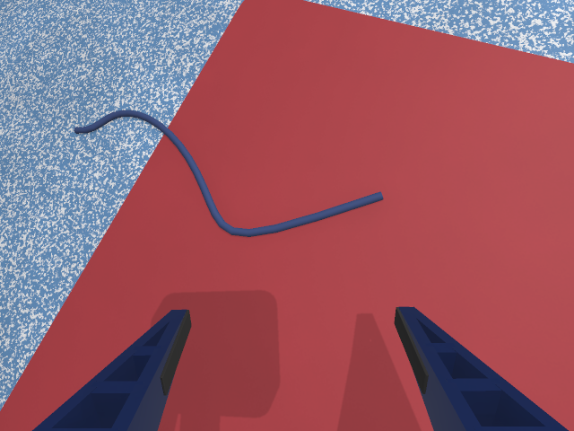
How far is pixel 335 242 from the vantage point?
5.88 inches

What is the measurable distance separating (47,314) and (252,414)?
111 millimetres

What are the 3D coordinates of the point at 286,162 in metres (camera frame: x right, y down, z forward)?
(0.000, -0.023, 0.164)

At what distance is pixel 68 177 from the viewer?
0.633ft

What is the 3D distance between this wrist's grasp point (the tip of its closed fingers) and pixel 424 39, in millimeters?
134

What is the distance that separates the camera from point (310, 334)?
0.467ft

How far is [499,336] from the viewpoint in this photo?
127 millimetres

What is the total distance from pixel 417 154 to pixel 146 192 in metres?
0.12

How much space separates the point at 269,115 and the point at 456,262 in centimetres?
10.2

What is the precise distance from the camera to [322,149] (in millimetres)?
162

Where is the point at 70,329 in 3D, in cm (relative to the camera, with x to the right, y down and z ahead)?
(-10.0, 5.2, 16.8)

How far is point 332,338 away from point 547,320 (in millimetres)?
73

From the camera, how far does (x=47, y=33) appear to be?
228mm

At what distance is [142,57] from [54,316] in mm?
142

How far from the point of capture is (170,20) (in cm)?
20.5

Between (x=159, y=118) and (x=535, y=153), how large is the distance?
0.553 ft

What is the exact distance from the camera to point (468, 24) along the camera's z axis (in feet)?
0.53

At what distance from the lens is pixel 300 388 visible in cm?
13.8

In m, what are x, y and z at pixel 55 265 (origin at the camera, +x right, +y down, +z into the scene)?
(-0.115, 0.025, 0.180)
